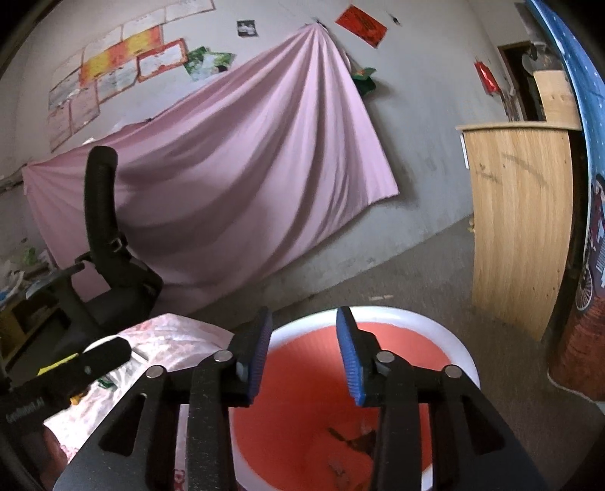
### please estimate depth for point column 461, row 241
A rough figure will do. Write numbers in words.
one hundred twenty-six centimetres

### quick q: point column 202, row 289 farther from cam than point column 409, row 334?
yes

### Along the viewing direction, how far away is point column 311, row 161? A rough figure will do. Write numbers in words.
one hundred two centimetres

### does point column 339, row 138 exceed 50 centimetres in distance from the camera
yes

